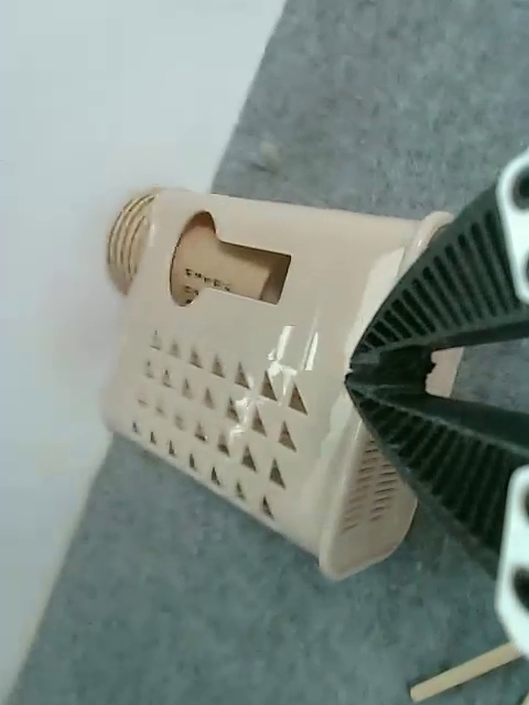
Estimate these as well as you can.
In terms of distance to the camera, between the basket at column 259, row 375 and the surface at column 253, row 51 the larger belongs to the surface at column 253, row 51.
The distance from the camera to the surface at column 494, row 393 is 22.1 centimeters.
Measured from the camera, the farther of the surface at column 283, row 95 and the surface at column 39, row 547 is the surface at column 39, row 547.
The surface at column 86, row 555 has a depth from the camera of 40.1 centimeters.
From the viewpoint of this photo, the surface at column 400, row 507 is 22.6 centimeters away.
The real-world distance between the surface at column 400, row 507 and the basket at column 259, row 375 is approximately 8.8 centimeters.
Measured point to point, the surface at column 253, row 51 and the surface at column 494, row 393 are 27.4 centimeters apart.
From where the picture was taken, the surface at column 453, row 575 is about 22.3 centimeters away.
